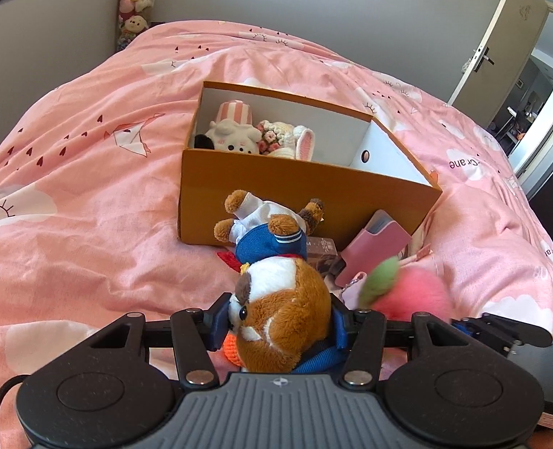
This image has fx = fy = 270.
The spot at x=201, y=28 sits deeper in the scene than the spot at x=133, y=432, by 789 mm.
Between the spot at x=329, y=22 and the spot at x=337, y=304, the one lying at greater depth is the spot at x=329, y=22.
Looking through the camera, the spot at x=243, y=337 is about 110 mm away.
